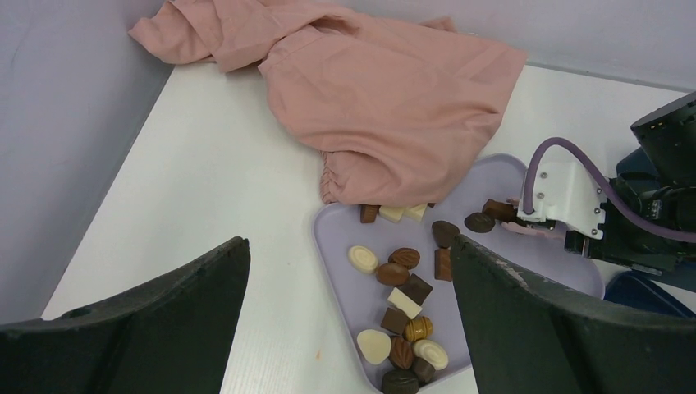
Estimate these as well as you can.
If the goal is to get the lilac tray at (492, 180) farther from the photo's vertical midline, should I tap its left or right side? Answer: left
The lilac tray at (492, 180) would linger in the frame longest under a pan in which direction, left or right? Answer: right
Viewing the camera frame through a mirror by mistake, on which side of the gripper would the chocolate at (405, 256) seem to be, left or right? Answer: left
